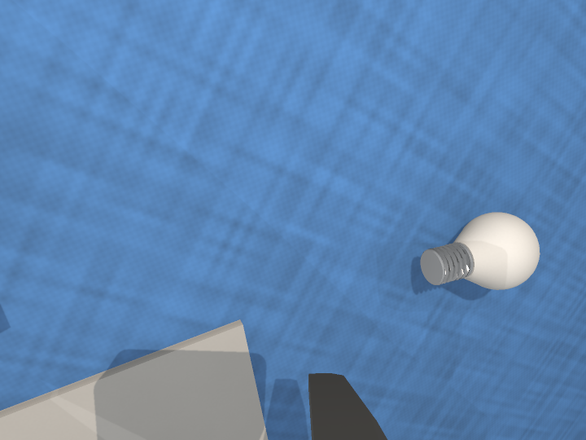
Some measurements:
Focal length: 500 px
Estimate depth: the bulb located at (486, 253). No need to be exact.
0.18m
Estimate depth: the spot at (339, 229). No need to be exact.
0.18m
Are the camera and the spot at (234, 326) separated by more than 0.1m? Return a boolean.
true
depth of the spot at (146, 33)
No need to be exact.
0.13m
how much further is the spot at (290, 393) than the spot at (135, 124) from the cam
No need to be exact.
0.07m
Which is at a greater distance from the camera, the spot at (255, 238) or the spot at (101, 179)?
the spot at (255, 238)
